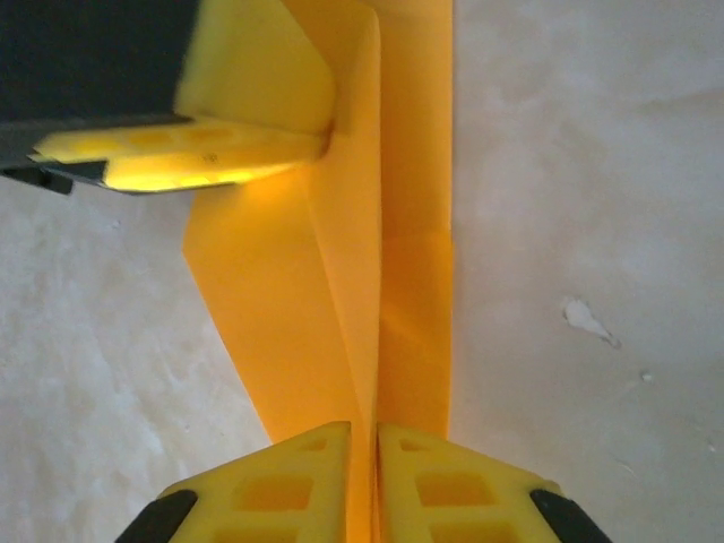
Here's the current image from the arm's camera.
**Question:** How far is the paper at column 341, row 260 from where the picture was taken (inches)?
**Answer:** 4.7

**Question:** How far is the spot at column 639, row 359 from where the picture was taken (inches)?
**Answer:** 3.3

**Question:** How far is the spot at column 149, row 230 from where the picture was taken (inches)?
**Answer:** 6.8

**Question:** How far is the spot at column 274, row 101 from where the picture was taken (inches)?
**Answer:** 3.6

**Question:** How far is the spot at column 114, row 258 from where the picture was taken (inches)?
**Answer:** 7.2

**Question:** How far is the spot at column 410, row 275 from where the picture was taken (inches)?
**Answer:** 4.2

